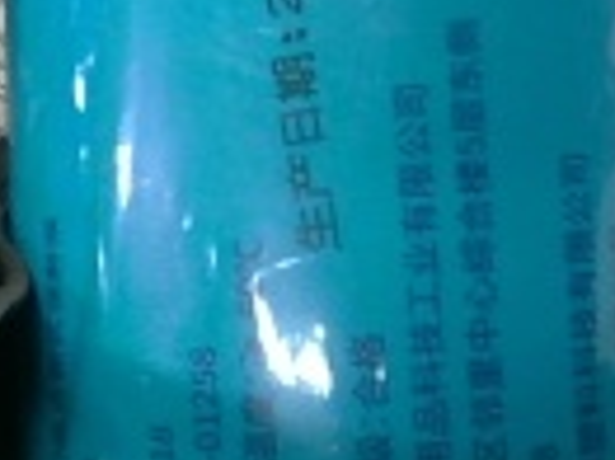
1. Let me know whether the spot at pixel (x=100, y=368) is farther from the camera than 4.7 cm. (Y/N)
Y
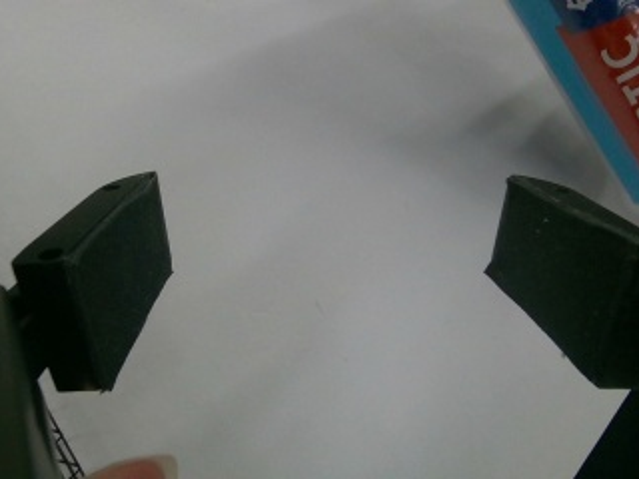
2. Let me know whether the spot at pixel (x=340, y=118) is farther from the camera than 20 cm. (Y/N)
Y
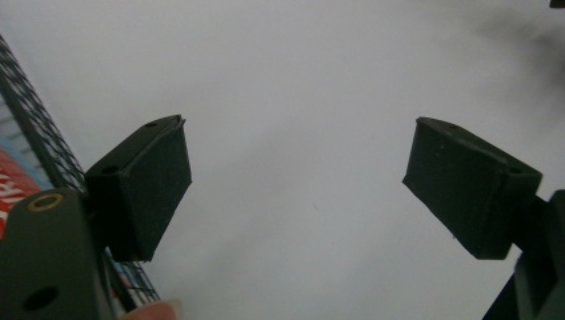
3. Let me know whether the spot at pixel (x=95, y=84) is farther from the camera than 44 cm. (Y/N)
N
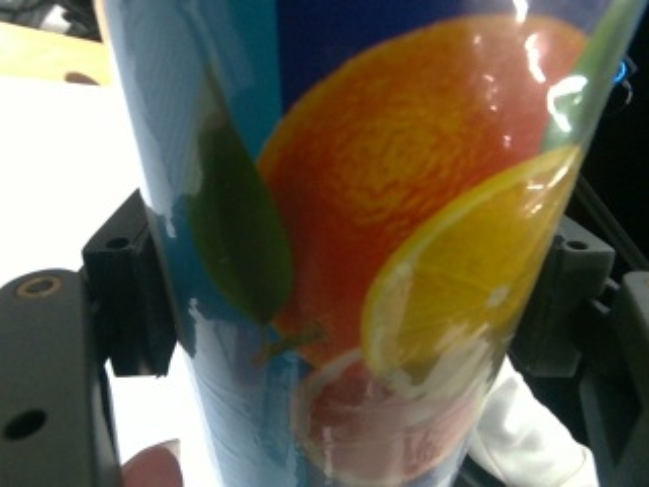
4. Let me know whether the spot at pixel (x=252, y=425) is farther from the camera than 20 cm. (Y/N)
N
